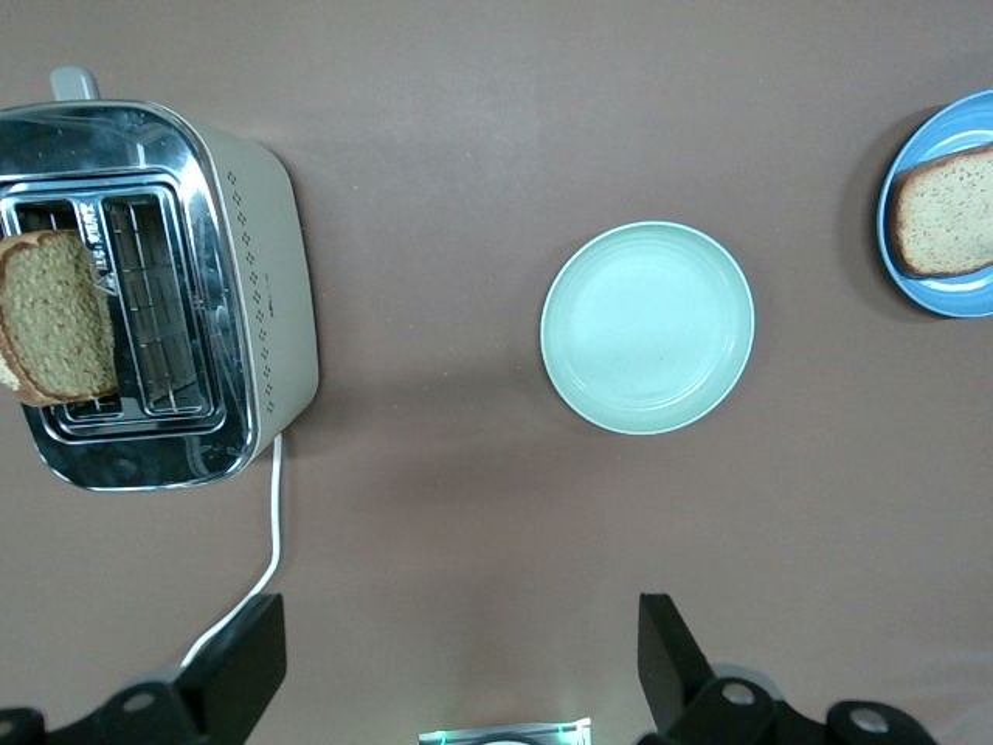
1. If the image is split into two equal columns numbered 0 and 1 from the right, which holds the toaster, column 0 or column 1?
column 1
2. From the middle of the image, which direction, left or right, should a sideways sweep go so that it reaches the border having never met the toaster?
right
